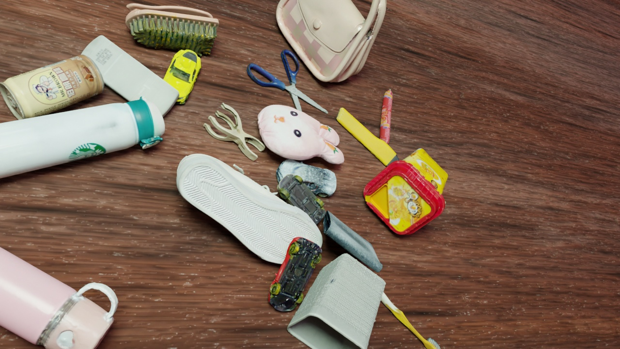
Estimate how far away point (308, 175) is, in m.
0.722
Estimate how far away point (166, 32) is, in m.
0.712
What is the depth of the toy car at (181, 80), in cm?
72.3
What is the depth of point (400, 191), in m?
0.719
